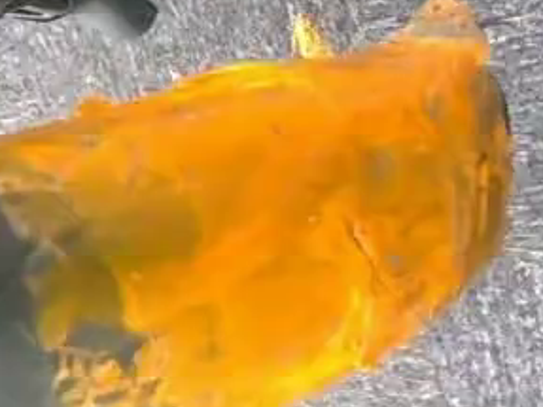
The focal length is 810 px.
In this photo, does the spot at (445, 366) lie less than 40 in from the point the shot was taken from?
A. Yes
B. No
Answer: A
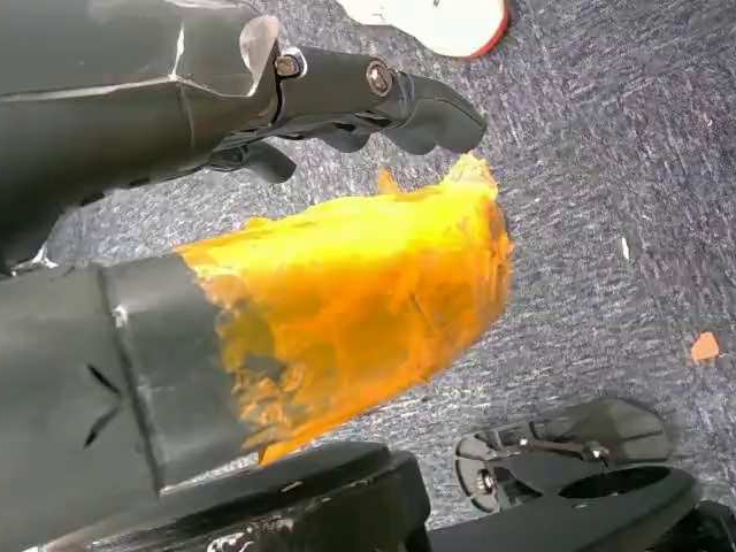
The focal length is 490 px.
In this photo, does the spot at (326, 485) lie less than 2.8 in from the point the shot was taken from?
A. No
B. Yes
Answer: A
